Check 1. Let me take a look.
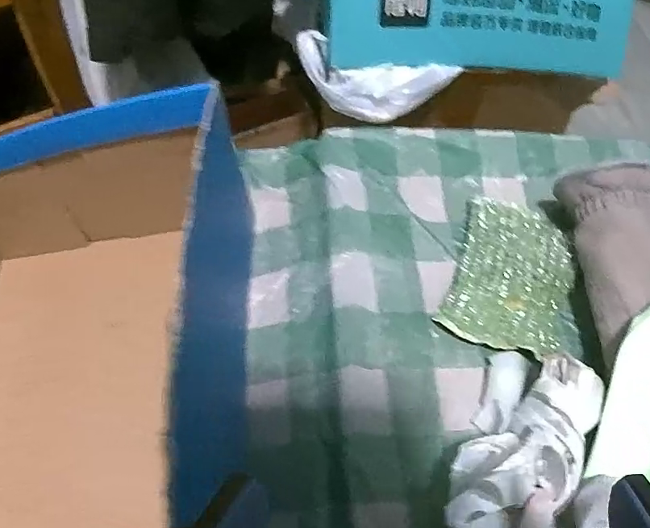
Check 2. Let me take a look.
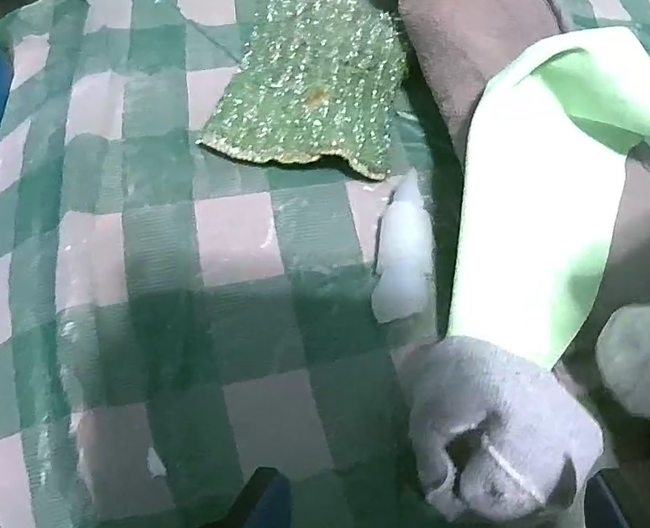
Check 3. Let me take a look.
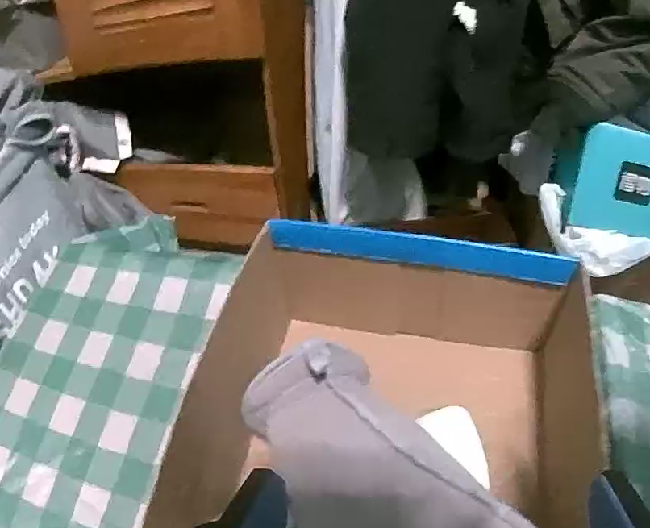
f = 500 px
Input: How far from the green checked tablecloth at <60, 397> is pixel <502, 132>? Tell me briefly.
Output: About 59.2 cm apart.
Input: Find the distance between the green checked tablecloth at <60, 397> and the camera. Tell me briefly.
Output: It's 40.5 cm away.
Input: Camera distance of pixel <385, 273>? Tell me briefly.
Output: It's about 36.2 cm away.
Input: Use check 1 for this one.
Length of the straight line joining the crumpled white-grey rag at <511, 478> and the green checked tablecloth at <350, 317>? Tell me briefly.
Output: I'd say 12.7 cm.
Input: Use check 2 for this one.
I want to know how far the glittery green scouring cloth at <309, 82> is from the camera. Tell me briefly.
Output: Depth: 19.7 cm.
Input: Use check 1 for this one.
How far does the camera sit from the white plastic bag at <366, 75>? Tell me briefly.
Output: The white plastic bag at <366, 75> sits about 49.7 cm away.
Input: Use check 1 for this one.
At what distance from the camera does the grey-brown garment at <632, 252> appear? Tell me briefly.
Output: It's roughly 24.4 cm from the lens.
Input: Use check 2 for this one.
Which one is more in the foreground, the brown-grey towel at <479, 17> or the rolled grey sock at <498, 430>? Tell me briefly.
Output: The rolled grey sock is the nearer one.
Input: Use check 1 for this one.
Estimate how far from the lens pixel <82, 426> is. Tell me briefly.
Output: The camera is 26.2 cm from pixel <82, 426>.
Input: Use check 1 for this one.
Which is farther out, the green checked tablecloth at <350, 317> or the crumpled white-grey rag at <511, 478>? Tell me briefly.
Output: Farther: the green checked tablecloth
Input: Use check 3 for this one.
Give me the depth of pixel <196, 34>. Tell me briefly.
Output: 68.6 cm.
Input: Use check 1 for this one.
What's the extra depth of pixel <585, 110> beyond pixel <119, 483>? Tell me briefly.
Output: About 71.0 cm.
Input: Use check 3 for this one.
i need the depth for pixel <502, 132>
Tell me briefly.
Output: About 60.4 cm from the camera.
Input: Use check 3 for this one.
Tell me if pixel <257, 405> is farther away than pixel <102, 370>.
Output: no
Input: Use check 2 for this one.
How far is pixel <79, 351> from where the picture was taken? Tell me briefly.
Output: About 15.1 cm from the camera.
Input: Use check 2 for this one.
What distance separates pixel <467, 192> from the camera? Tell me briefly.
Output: Maybe 15.4 cm.
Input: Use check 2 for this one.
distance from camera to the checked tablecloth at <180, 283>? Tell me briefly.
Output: 16.9 cm or so.
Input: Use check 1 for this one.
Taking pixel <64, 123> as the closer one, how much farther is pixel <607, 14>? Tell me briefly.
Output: The gap is 20.8 cm.
